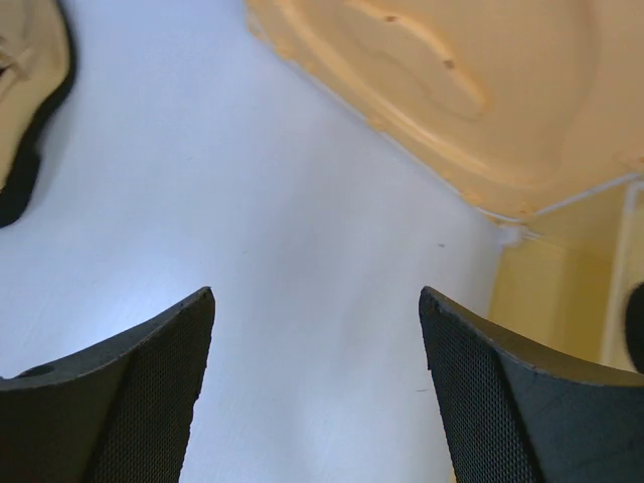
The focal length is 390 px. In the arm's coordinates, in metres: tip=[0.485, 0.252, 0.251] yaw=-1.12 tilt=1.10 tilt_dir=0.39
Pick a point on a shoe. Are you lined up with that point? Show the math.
Shoe: at (36, 45)
Spot straight below the gripper: (291, 321)
Gap right in the image ≈ -0.238 m
Gap up in the image ≈ 0.246 m
Image right, in the arm's axes = (cos(yaw), sin(yaw)) = (cos(-1.12), sin(-1.12)) = (0.436, -0.900)
Image up, in the arm's axes = (-sin(yaw), cos(yaw)) = (0.900, 0.436)
Move = gap right × image right + gap up × image up = -0.238 × (0.436, -0.900) + 0.246 × (0.900, 0.436) = (0.118, 0.321) m
Goal = tip + move = (0.485, 0.252) + (0.118, 0.321) = (0.603, 0.573) m
Distance to move = √(0.118² + 0.321²) = 0.342 m
Lined up (within 0.02 m)? 0.342 ≥ 0.02, so no
